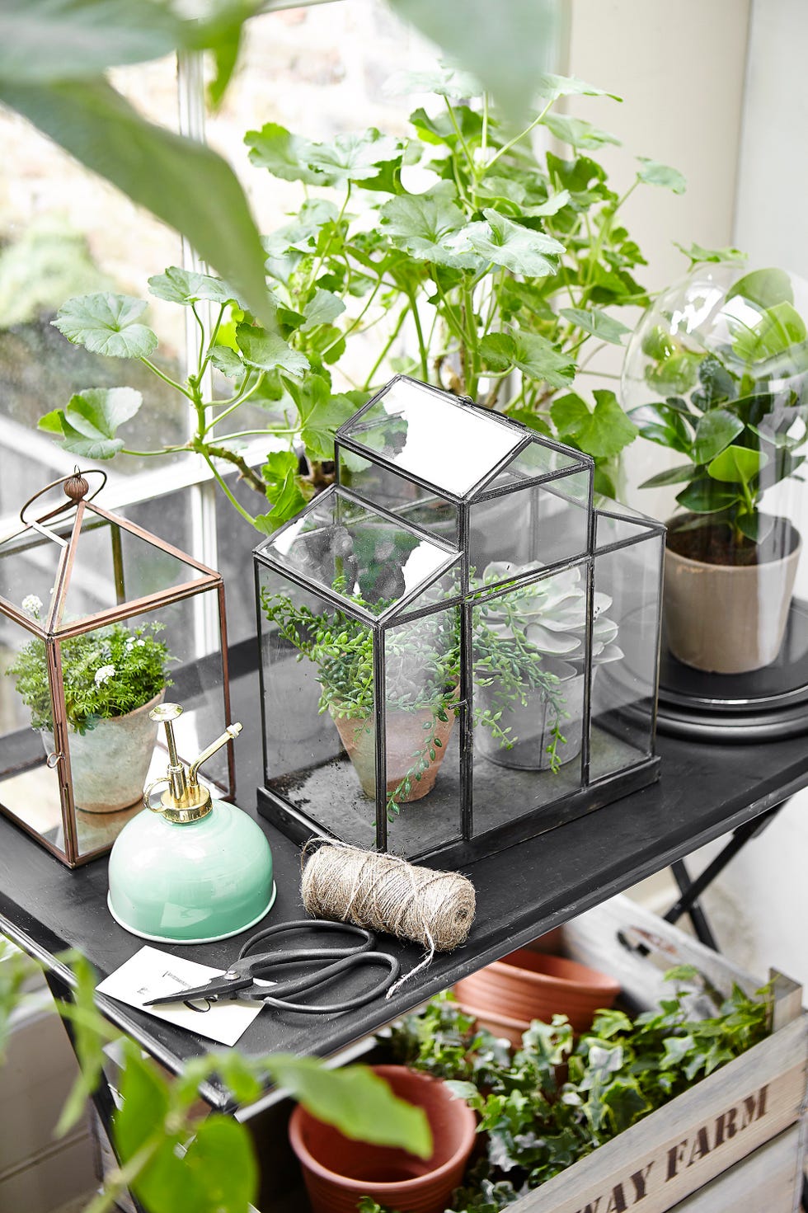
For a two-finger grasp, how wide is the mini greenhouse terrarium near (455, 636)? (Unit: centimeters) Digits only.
27
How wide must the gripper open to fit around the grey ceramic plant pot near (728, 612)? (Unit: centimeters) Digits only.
10
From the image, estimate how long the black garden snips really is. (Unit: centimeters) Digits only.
16
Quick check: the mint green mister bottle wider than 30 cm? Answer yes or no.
No.
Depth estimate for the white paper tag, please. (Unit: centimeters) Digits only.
118
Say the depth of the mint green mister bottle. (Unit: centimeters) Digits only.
120
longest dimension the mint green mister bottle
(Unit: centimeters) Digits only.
15
